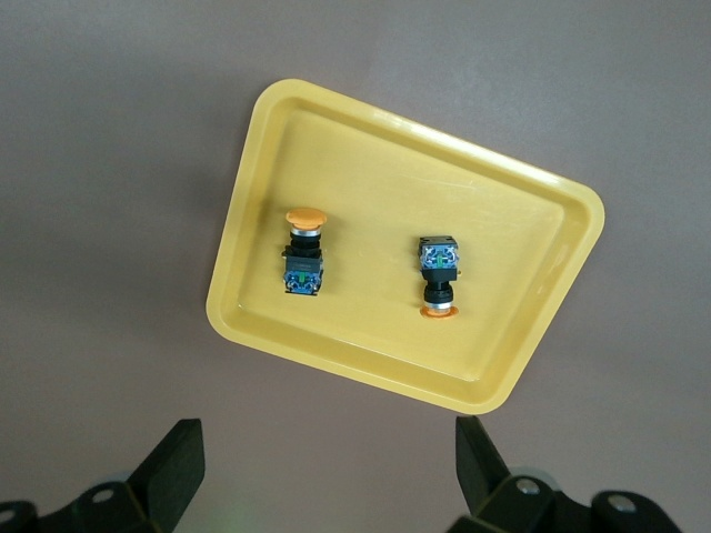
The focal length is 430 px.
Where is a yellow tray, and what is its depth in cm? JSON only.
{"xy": [393, 182], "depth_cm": 41.1}
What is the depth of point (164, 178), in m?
0.416
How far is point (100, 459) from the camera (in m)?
0.540
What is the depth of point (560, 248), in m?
0.422
